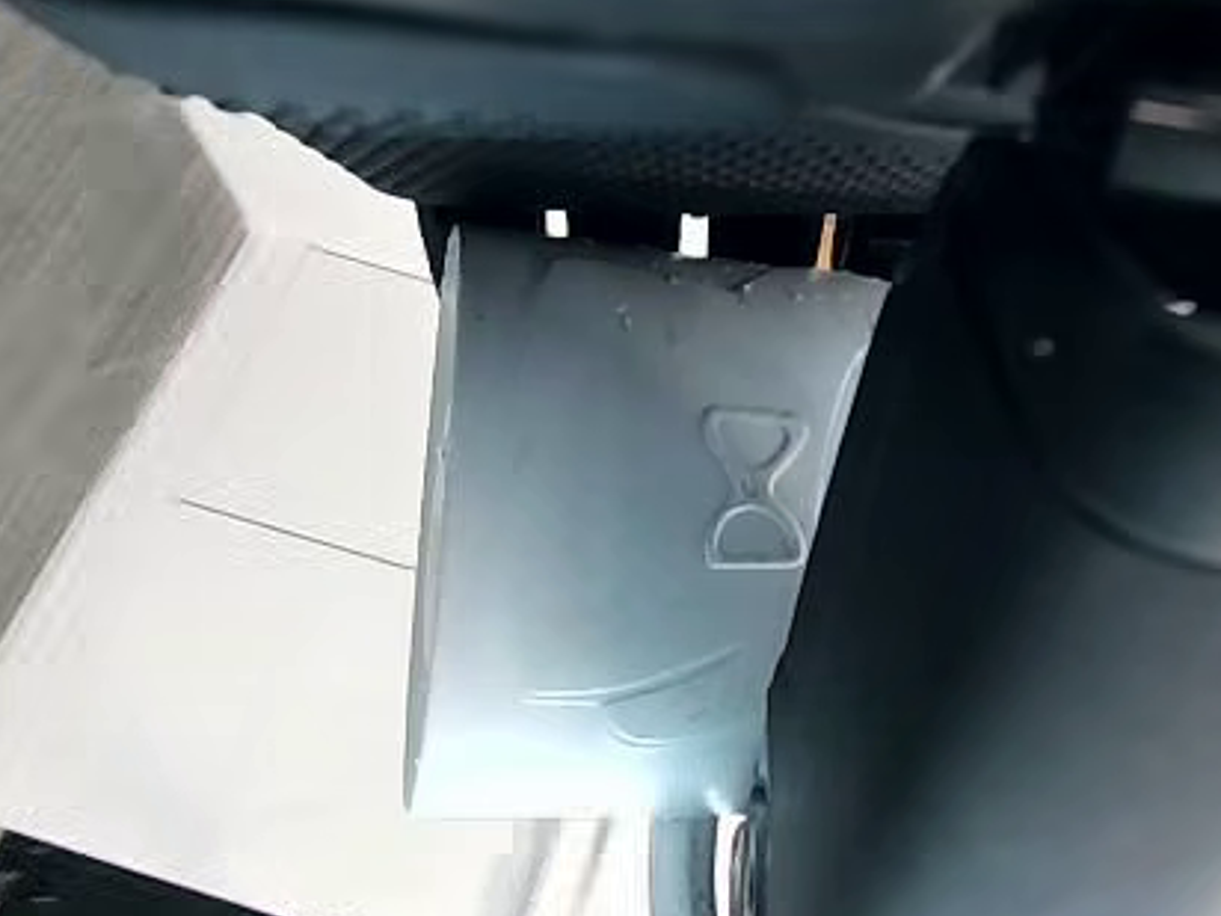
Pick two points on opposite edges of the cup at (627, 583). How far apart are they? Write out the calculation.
Actual size ≈ 5.8 cm
Opposite edges: (600, 809), (668, 256)
Size in the image = √((668 − 600)² + (809 − 256)²) = 557 px
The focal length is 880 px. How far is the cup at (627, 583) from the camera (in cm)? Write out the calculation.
Depth = focal length × actual size / size in the image = 880 × 5.8 / 557 = 9.2 cm
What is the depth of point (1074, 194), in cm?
4.5
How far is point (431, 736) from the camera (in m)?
0.091
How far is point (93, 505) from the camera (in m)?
1.133
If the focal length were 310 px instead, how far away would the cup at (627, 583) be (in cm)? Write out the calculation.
Depth = focal length × actual size / size in the image = 310 × 5.8 / 557 = 3.2 cm
